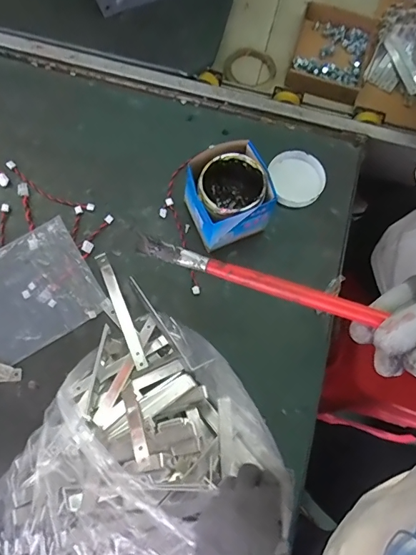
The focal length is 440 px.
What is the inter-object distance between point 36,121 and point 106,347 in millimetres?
388

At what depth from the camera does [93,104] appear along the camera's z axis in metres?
0.694

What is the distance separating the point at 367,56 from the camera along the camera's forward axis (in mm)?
832

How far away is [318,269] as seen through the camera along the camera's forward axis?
64.1cm

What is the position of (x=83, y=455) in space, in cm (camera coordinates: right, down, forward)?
(-13.0, 18.6, 45.9)

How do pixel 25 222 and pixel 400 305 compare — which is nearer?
pixel 400 305

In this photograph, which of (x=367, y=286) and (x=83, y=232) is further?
(x=367, y=286)

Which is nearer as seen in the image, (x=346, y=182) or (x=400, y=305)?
(x=400, y=305)

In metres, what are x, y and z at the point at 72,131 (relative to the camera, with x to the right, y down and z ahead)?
(-0.213, -0.229, 0.688)

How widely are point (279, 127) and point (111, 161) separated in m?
0.271

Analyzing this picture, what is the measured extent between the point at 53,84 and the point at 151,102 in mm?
163

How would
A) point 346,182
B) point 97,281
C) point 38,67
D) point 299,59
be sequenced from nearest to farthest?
point 97,281 → point 346,182 → point 38,67 → point 299,59

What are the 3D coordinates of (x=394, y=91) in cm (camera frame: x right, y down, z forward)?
(34.9, -34.9, 82.1)

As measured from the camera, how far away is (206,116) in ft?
2.306

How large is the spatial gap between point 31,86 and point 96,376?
47.6cm

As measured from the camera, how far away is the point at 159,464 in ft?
1.565

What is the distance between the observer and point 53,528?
0.439 meters

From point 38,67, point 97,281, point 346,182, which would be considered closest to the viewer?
point 97,281

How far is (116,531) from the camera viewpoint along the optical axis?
1.361ft

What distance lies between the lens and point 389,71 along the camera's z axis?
0.826 meters

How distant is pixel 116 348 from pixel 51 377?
0.100 meters

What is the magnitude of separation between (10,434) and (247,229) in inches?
15.86

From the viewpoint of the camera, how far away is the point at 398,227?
0.727 meters
